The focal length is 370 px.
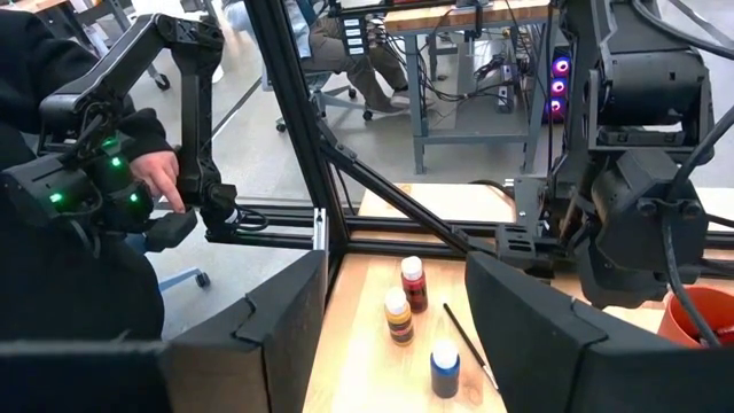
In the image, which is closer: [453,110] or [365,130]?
[453,110]

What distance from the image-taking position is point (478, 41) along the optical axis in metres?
2.794

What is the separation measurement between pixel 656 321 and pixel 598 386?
568 millimetres

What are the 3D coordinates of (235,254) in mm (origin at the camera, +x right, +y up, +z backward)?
(-658, -255, -1884)

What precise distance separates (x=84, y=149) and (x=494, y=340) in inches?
19.10

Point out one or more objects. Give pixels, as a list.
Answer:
- person (69, 230)

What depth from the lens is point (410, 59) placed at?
169.1 cm

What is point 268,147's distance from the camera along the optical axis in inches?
101.29

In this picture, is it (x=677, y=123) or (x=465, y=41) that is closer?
(x=677, y=123)

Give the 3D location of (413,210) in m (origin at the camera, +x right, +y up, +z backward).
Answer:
(0.072, -0.010, -0.562)

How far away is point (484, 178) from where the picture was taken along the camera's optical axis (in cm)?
195.9

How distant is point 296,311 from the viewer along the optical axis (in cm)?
7.4

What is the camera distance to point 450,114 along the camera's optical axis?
2105 mm

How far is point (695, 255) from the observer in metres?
0.256

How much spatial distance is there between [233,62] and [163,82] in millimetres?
726

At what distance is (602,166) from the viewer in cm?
30.7

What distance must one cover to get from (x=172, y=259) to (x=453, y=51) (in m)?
2.440

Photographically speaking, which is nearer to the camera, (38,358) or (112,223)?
(38,358)
